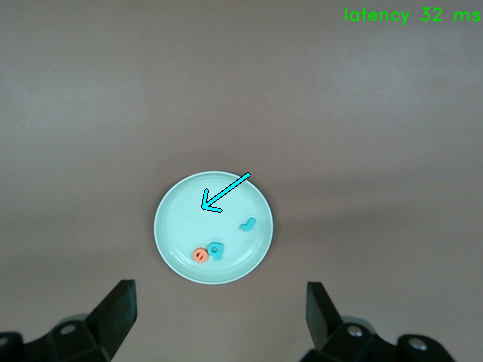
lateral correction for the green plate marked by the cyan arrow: Left.
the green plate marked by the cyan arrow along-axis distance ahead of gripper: 0.341 m.
